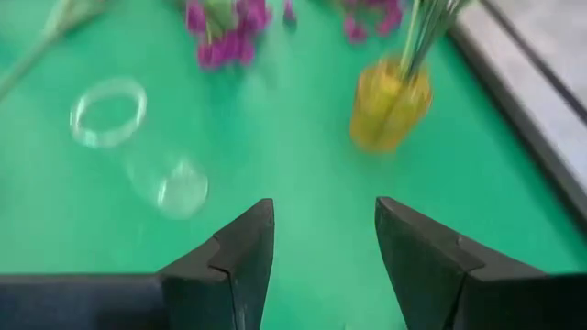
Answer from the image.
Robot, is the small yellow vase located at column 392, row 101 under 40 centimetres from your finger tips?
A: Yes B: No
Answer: A
